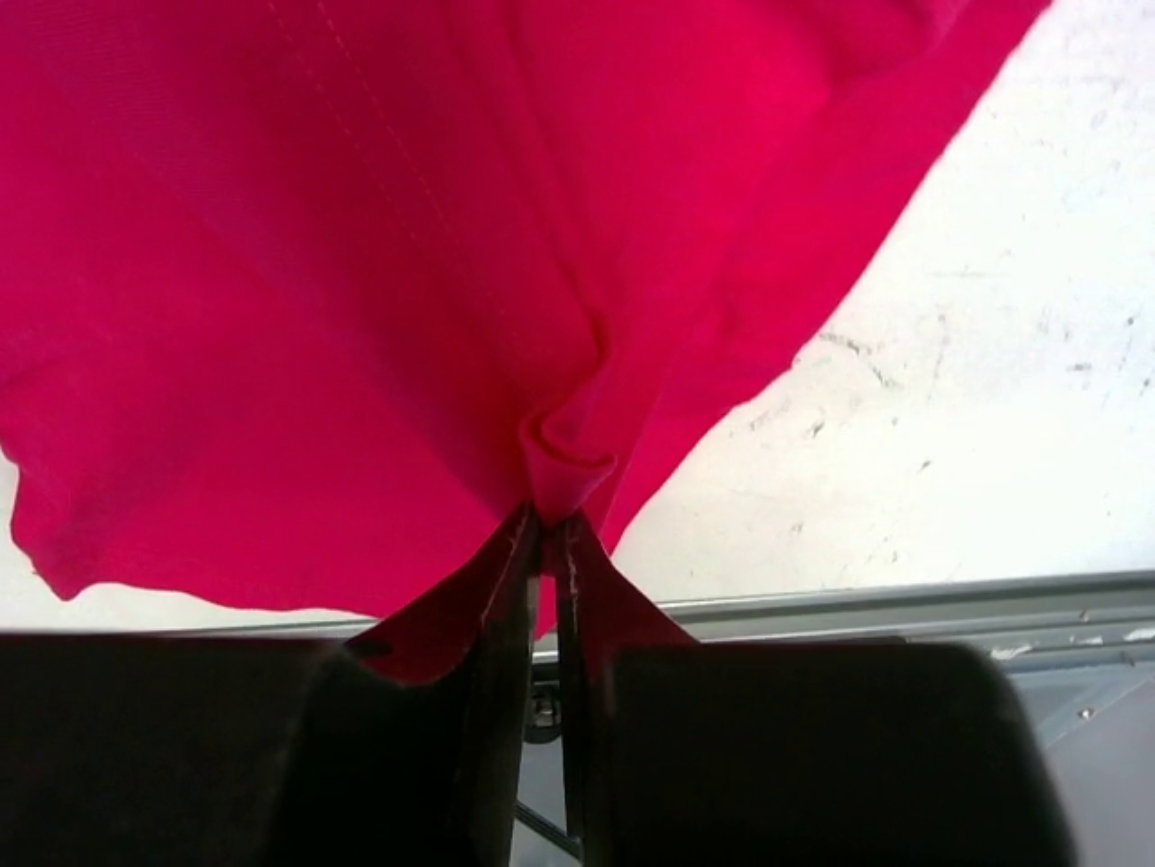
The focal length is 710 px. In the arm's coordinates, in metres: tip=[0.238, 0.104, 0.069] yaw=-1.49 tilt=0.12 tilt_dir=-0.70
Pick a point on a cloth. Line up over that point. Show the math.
Cloth: pixel (367, 275)
Where the gripper would land: (546, 503)
Offset right in the picture ~ -0.039 m
Offset up in the picture ~ 0.028 m
Picture right, in the arm's axes = (cos(yaw), sin(yaw)) = (cos(-1.49), sin(-1.49)) = (0.081, -0.997)
Picture up, in the arm's axes = (-sin(yaw), cos(yaw)) = (0.997, 0.081)
Move = offset right * picture right + offset up * picture up = -0.039 * (0.081, -0.997) + 0.028 * (0.997, 0.081) = (0.025, 0.041) m
Target = tip + move = (0.238, 0.104) + (0.025, 0.041) = (0.263, 0.145) m
Distance to move = sqrt(0.025**2 + 0.041**2) = 0.048 m
Lined up before moving (within 0.02 m)? 0.048 >= 0.02, so no
